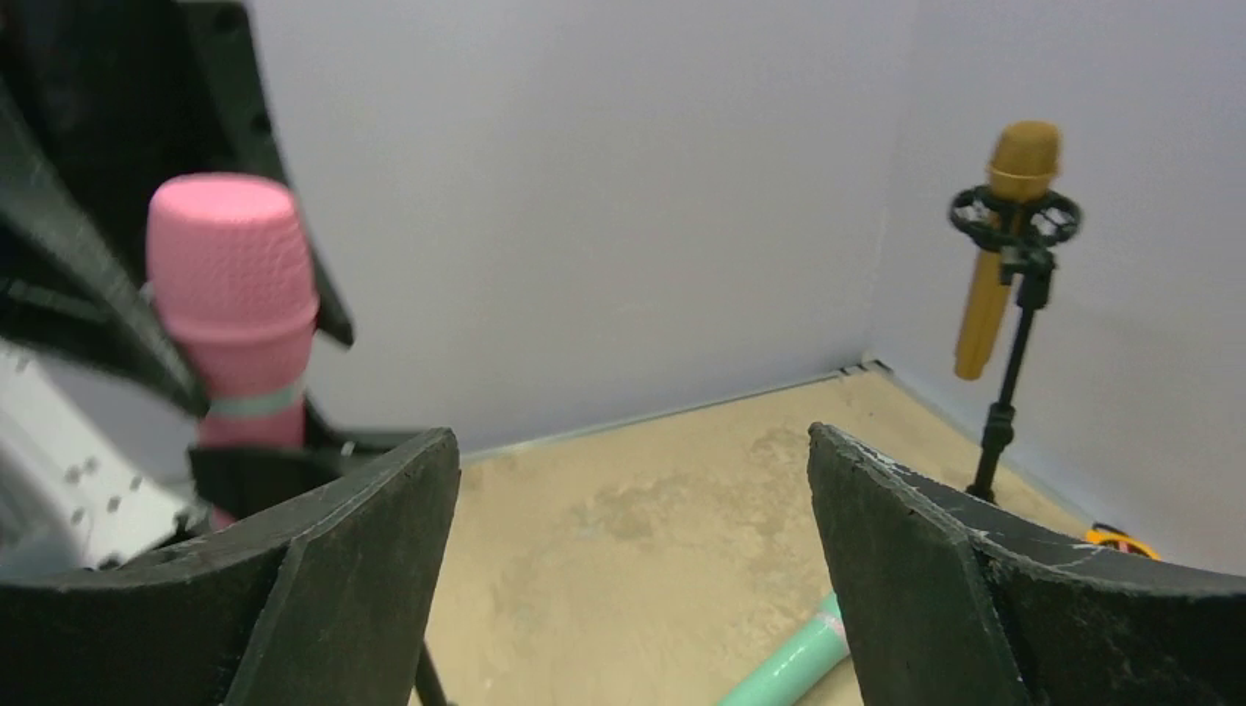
If you ran np.fliplr on the photo, which side would the microphone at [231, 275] appear on, right or left?
Right.

If the short round-based black stand at [1049, 216] swapped spots with whatever lies at the centre of the frame, would the centre item head left or right?
Right.

Panning which way, left or right, would bring the microphone through the centre of the view before it exits?
Left.

Pushing it away from the image centre, which direction does the short round-based black stand at [1049, 216] go: right or left?
Right.

